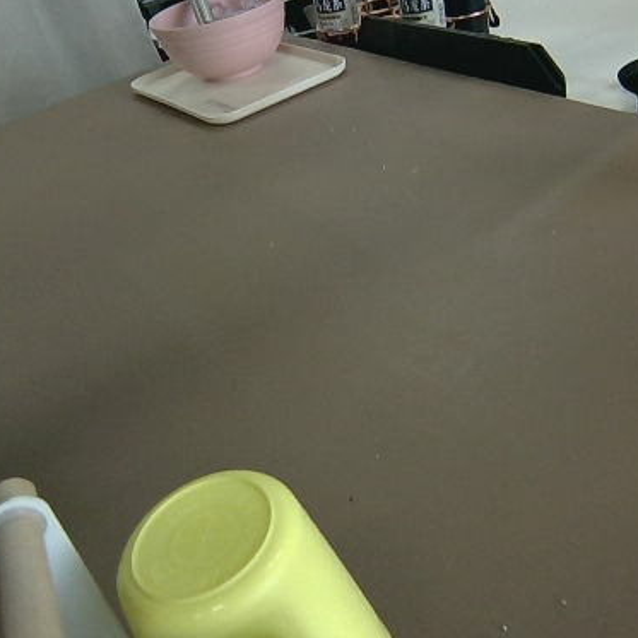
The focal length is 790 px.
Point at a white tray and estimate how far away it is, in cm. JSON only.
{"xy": [295, 70], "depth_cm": 112.4}
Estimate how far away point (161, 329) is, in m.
0.629
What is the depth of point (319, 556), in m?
0.240
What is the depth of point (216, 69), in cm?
112.5
